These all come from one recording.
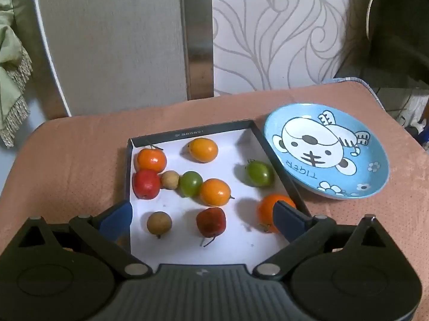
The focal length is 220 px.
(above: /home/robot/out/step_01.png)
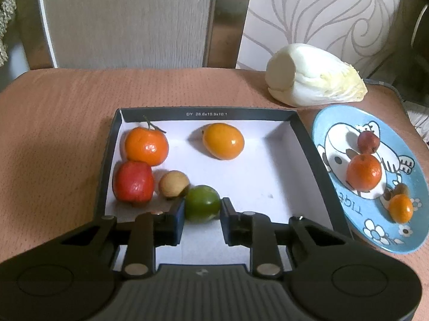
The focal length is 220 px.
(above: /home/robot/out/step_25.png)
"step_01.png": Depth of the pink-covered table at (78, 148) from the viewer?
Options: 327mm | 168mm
327mm
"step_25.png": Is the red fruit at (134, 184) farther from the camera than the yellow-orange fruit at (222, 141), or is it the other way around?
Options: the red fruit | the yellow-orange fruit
the yellow-orange fruit
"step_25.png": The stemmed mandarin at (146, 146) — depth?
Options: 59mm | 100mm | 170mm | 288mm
170mm
